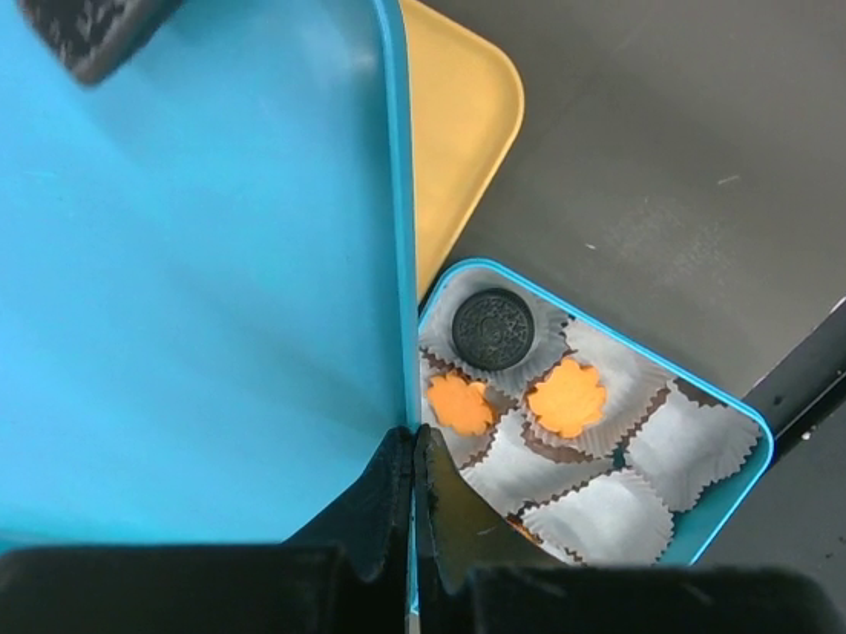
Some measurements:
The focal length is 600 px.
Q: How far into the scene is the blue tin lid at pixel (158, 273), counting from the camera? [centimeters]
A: Estimated at 13 centimeters.
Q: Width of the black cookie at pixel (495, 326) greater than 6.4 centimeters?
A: No
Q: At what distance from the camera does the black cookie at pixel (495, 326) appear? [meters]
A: 0.33 meters from the camera.
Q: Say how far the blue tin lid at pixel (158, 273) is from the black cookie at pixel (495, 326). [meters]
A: Close to 0.23 meters.
